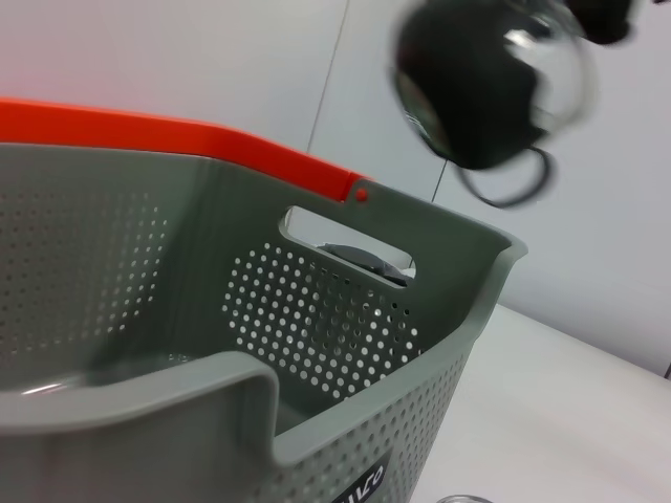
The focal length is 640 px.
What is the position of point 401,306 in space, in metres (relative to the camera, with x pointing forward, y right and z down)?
(0.433, 0.049, 0.034)

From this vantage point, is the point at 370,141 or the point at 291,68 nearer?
the point at 291,68

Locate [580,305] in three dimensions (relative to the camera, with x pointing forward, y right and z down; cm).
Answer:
(90.4, 35.3, 7.0)

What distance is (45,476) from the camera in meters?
0.116

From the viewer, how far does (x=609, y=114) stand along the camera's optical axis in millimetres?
855

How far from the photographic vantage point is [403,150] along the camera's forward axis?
83.7 centimetres

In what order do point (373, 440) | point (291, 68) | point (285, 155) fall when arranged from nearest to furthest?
point (373, 440)
point (285, 155)
point (291, 68)

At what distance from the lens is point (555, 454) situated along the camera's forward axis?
0.556 meters

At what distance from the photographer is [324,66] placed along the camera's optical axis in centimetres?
61.9

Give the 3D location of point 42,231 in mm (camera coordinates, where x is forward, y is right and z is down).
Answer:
(391, -174, -15)

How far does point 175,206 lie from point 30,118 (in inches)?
5.02

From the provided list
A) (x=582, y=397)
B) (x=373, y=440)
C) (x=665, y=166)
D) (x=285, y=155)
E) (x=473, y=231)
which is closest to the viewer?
(x=373, y=440)

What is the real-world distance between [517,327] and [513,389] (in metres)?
0.208

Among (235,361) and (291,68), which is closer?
(235,361)

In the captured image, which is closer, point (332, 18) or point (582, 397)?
point (332, 18)

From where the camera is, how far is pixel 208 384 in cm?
13.1

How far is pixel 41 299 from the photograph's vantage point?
41.0 cm

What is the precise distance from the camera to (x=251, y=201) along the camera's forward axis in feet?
1.577

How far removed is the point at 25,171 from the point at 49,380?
15.1 cm

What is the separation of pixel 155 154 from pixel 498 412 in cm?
38.6

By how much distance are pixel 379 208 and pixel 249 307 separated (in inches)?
5.23

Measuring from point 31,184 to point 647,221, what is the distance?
75.9 cm

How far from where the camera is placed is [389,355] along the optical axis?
43.9cm
